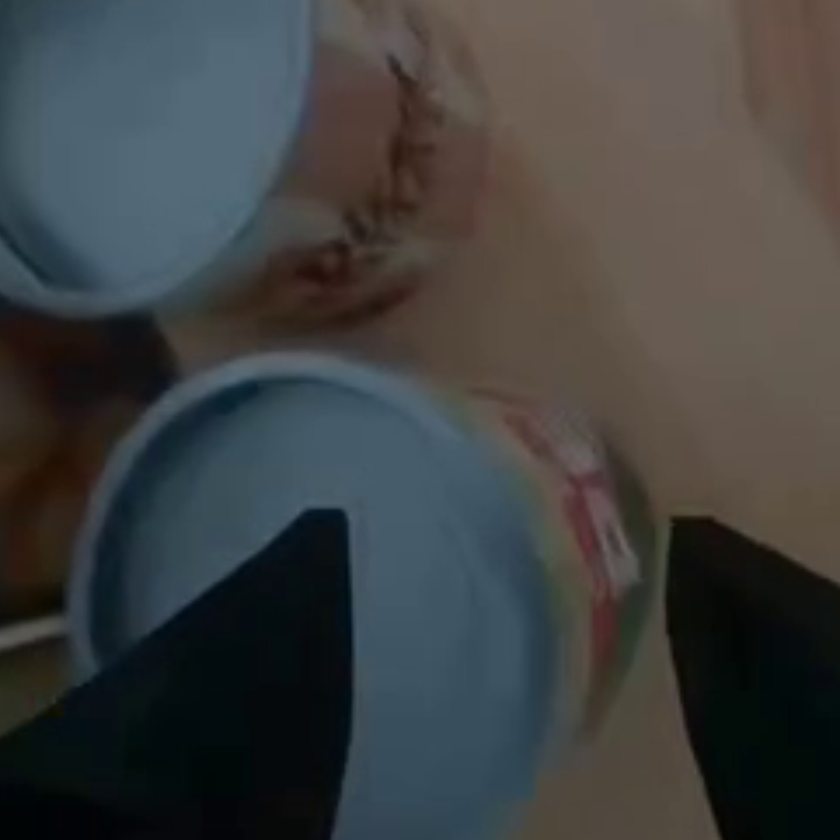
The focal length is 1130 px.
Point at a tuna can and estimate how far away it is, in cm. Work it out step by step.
Position in the image: (507, 531)
Opposite edges: (179, 387), (541, 764)
Span in the image = sqrt((541 - 179)^2 + (764 - 387)^2) = 523 px
Physical span ≈ 6.0 cm
Depth = focal length * physical span / span in the image = 1130 * 6.0 / 523 = 13.0 cm
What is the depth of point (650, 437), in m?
0.170
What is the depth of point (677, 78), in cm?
17.2
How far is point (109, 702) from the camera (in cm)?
6.7
